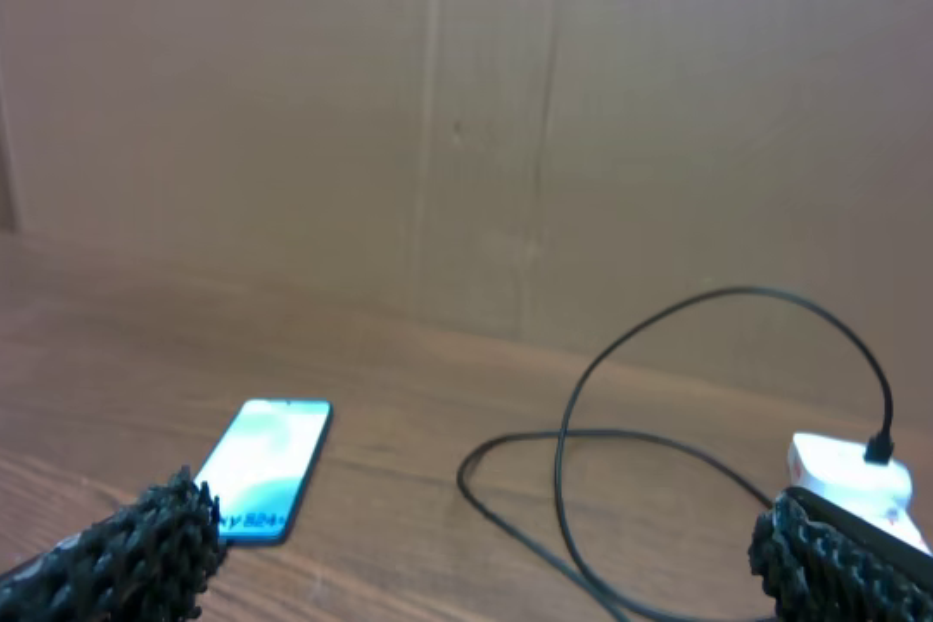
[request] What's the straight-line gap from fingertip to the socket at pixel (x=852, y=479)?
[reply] 37.1 centimeters
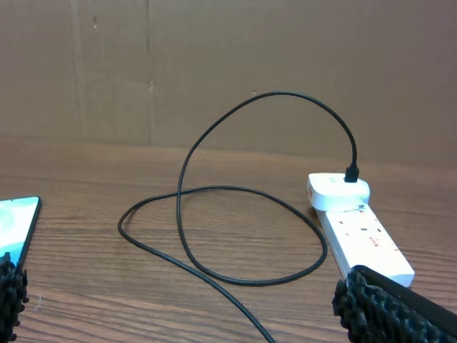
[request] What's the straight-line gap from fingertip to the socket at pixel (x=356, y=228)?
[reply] 33.5 centimeters
